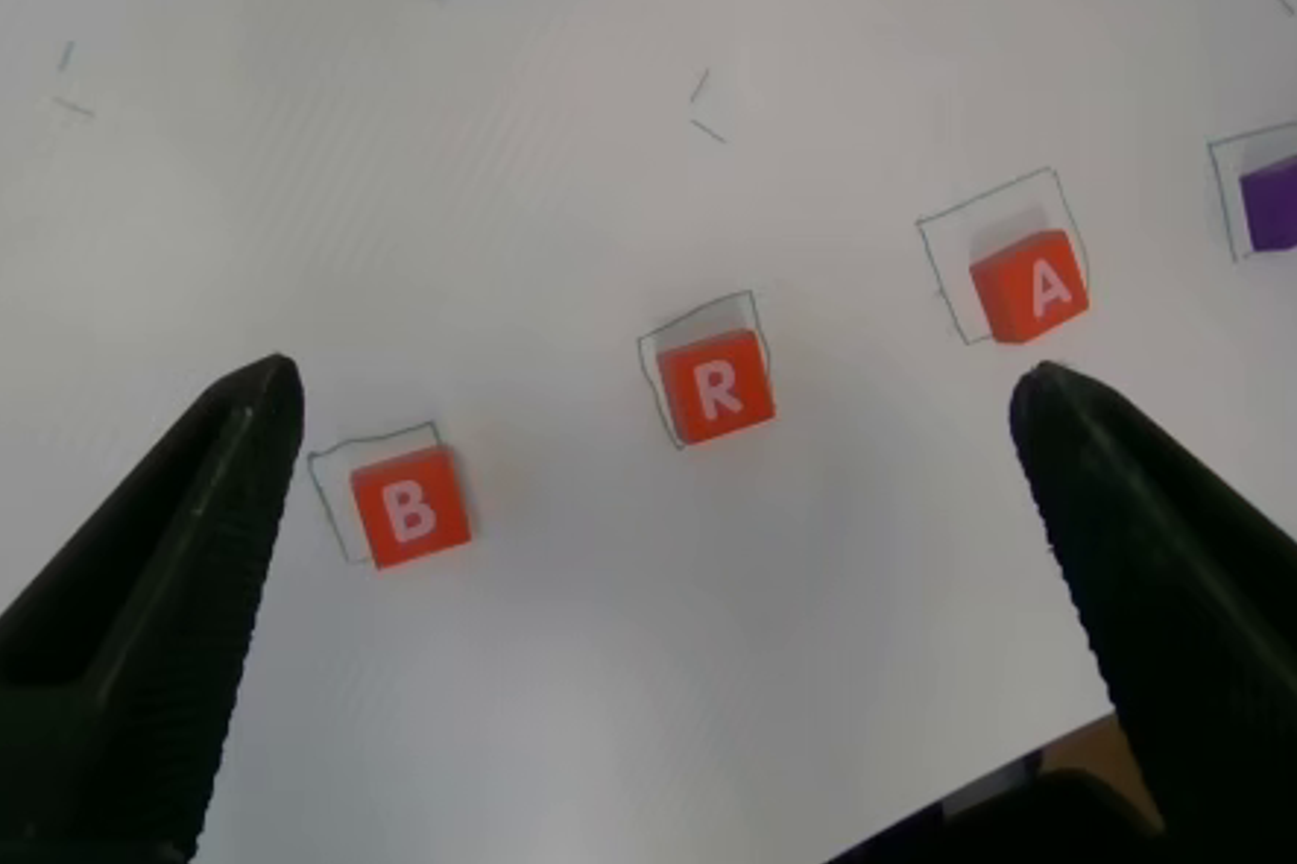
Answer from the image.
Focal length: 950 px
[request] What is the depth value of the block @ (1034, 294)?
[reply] Approx. 12.5 inches.
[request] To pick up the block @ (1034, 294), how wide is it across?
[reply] Approx. 1.3 inches.
